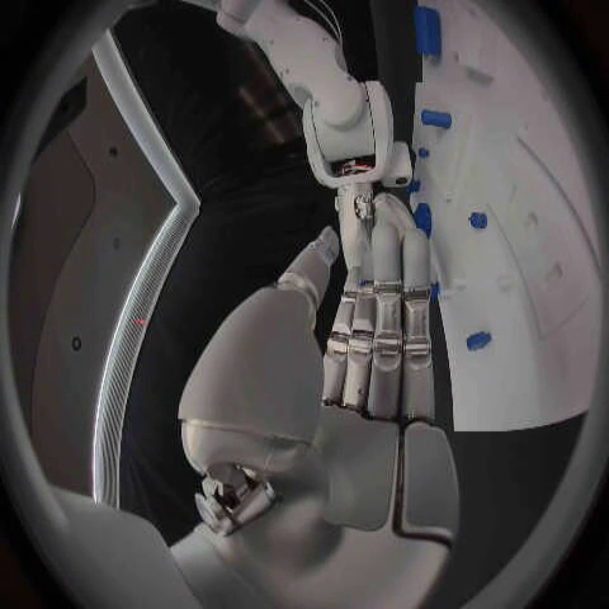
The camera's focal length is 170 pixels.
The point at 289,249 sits 930 millimeters from the camera.
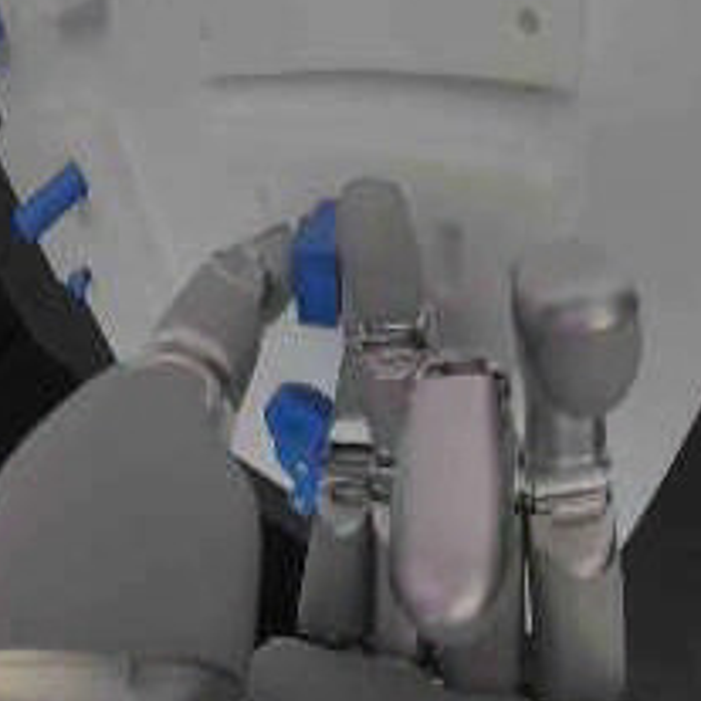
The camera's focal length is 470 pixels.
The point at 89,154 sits 187 millimeters from the camera.
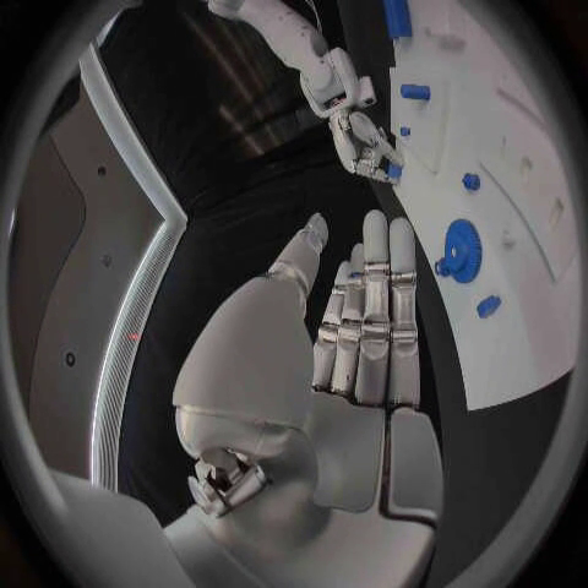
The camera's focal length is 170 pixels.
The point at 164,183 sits 1182 millimeters from the camera.
